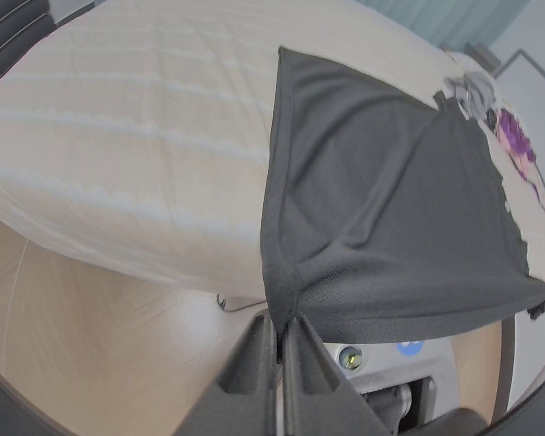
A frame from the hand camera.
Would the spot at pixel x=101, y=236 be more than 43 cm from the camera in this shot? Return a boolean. False
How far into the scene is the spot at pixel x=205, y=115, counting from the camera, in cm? Around 21 cm
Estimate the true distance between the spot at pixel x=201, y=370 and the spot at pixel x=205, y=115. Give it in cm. Around 58 cm
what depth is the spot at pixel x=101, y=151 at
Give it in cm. Around 16 cm
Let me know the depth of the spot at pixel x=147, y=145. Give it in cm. Around 18 cm
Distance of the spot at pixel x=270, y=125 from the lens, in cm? Around 22 cm
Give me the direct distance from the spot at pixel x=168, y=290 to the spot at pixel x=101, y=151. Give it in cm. Around 45 cm
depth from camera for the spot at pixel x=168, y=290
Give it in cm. Around 51 cm
